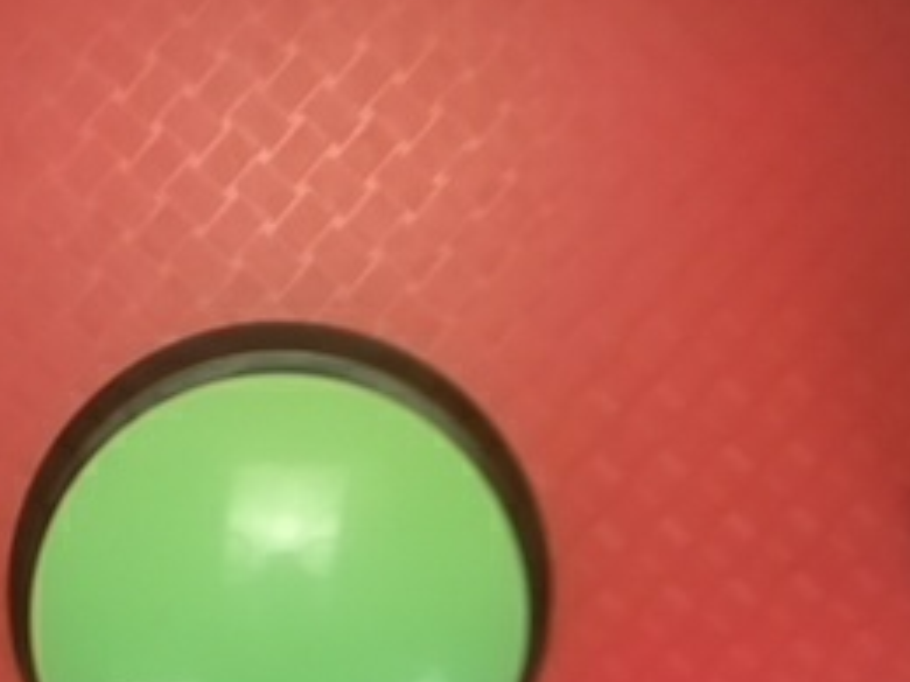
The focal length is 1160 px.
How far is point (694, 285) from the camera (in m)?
0.20
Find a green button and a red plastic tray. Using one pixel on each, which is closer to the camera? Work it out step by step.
Green button: at (281, 589), depth ≈ 15.9 cm
Red plastic tray: at (89, 1), depth ≈ 18.9 cm
Compare the depths: 15.9 < 18.9
Answer: green button
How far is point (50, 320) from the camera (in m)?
0.19
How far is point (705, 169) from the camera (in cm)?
19.7
